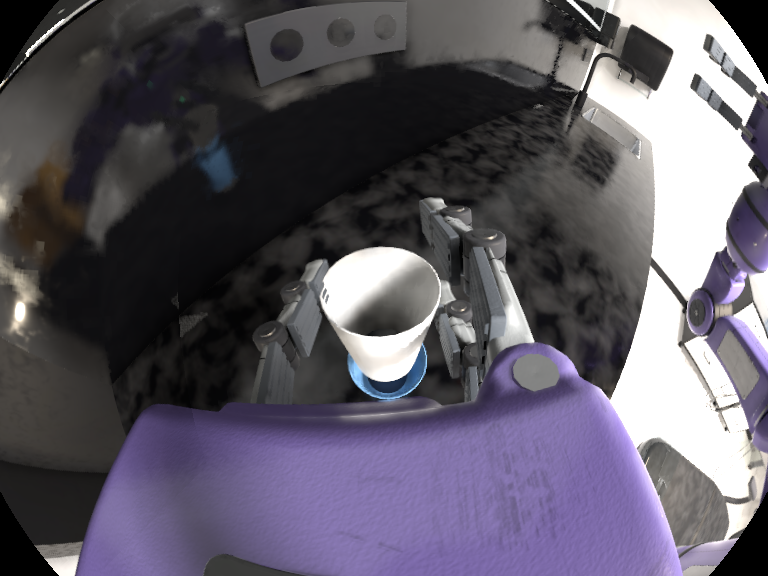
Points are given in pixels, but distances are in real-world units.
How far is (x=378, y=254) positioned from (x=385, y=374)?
81 millimetres

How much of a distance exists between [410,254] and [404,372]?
86 millimetres

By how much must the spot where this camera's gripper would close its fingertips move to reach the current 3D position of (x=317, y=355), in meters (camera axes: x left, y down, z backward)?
(0.075, 0.085, -0.152)

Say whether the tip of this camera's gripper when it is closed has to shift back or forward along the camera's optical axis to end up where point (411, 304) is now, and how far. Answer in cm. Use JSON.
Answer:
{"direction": "forward", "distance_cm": 4.0}

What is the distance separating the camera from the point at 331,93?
0.879 feet

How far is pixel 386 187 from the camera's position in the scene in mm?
432

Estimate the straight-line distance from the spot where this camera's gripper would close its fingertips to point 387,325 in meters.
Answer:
0.08

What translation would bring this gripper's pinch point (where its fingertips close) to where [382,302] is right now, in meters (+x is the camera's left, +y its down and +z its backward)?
(-0.003, 0.015, -0.052)

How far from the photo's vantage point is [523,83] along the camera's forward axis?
0.54m

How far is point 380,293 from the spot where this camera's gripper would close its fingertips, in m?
0.05

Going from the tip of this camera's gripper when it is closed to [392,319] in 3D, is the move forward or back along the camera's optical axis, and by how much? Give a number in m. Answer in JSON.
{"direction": "forward", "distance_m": 0.062}

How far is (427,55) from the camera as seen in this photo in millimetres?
302

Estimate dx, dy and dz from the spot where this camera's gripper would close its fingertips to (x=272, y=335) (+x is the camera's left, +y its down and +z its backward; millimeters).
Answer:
(41, 24, 49)

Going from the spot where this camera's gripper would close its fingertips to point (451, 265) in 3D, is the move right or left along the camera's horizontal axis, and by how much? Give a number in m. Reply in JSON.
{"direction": "right", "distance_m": 0.028}

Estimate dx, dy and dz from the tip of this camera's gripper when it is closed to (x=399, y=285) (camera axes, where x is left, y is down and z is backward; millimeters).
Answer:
(-15, 3, -37)

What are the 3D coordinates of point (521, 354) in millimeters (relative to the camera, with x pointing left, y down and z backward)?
(-22, 11, -37)

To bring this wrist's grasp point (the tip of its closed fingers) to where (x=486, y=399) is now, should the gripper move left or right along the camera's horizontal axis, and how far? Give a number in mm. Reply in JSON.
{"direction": "right", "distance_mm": 18}

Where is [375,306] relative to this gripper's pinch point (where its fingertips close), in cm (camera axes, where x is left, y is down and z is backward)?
(0.2, 1.9, -5.3)

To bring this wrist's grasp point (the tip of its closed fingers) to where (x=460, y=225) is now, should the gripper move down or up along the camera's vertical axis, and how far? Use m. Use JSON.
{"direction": "up", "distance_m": 0.020}

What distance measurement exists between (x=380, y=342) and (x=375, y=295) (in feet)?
0.23
